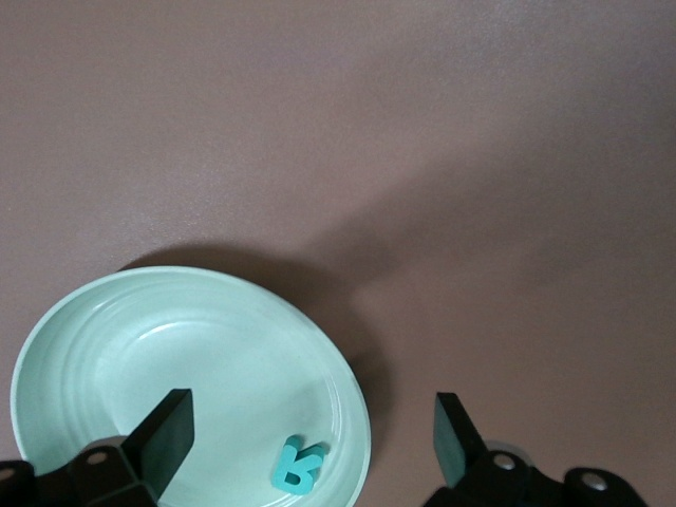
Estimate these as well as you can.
Question: The mint plate at 63,348 is how far from the camera? Report lengths in cm.
Answer: about 22.9 centimeters

Question: Could you figure out which of the teal letter at 297,465 and point 265,64 is farther away?
Answer: the teal letter at 297,465

Question: From the camera, how far is point 623,143? Report lengths in cm.
Answer: about 19.9 centimeters

Question: Camera-wise, point 619,82 or point 3,380, which is closer?
Answer: point 619,82

Question: How far away from the viewer does point 530,191 sit? Report lengths in cm.
Answer: about 20.7 centimeters

Question: What distance is point 201,305 from the camera at? Report lengths in cm.
Answer: about 22.6 centimeters

